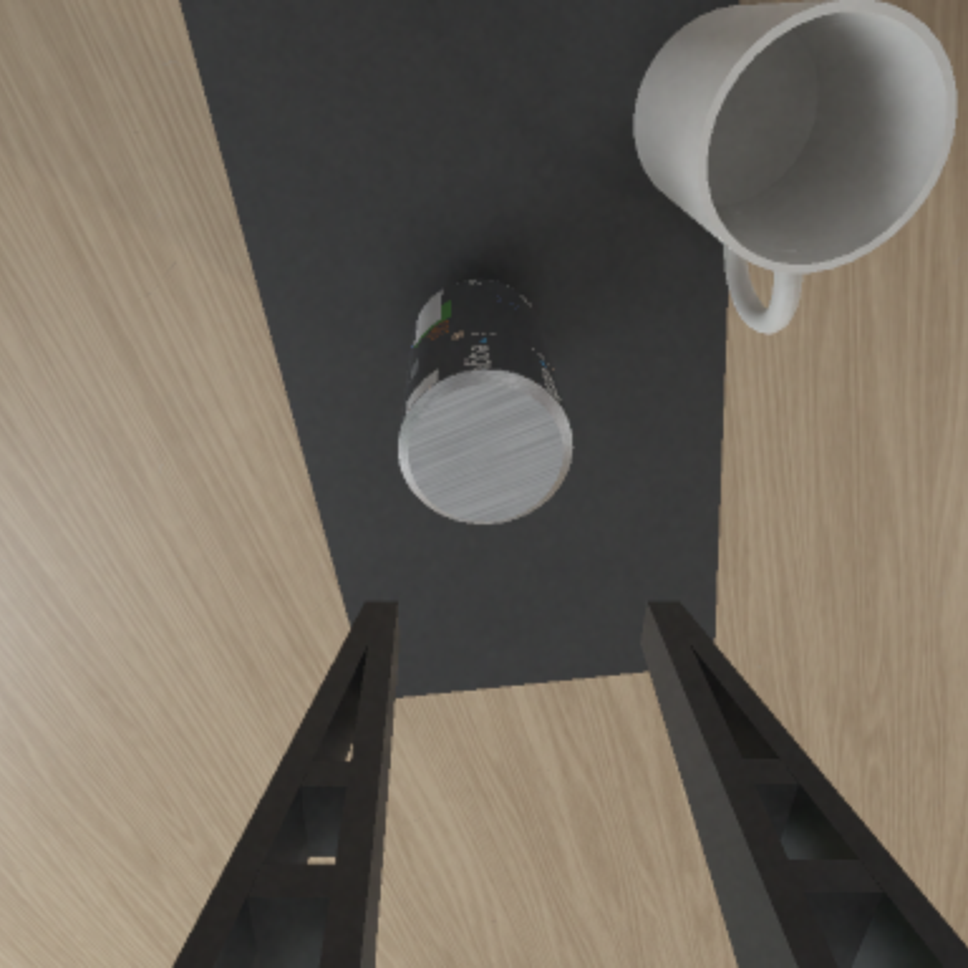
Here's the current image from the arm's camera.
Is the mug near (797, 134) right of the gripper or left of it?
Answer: Right
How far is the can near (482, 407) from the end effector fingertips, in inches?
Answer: 7.2 in
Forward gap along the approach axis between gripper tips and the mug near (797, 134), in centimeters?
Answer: 29.1 cm
